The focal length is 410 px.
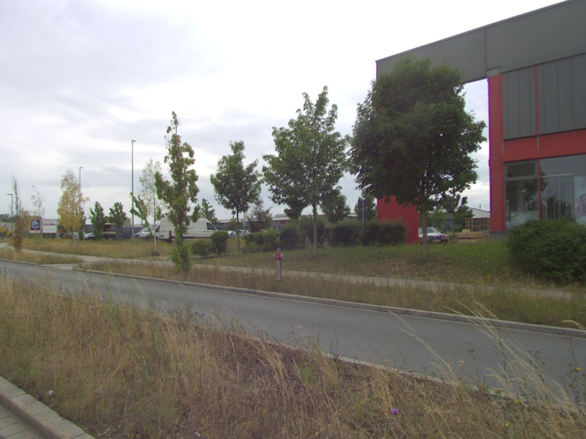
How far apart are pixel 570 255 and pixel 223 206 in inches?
624

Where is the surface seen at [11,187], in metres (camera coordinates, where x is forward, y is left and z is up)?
(25.59, 18.77, 2.12)

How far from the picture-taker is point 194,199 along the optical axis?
50.1 ft

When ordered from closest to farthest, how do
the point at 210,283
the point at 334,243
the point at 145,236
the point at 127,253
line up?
the point at 210,283 < the point at 334,243 < the point at 127,253 < the point at 145,236

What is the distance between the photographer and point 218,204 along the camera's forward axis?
23.1 metres

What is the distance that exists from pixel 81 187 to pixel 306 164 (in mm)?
27010

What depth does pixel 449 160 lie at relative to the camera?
16.0 meters

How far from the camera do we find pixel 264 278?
11.8 meters

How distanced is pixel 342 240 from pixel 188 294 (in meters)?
15.2

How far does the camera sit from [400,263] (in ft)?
56.0

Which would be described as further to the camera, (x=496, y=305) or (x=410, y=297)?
(x=410, y=297)

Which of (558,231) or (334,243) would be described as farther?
(334,243)

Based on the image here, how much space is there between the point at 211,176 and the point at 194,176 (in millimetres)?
8095

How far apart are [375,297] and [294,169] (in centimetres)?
1047

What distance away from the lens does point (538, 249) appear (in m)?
13.3

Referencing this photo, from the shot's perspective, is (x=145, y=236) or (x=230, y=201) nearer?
(x=230, y=201)

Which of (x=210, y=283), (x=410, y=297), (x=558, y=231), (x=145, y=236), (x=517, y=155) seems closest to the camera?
(x=410, y=297)

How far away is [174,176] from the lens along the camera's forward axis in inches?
597

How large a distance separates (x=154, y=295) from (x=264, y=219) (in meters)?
23.1

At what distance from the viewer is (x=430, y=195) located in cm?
1724

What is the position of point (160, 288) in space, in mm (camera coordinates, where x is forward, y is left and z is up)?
(12099, 4048, -2056)

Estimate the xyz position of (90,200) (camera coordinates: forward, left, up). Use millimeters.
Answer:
(37000, 19206, 1718)

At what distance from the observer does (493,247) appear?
18473 mm
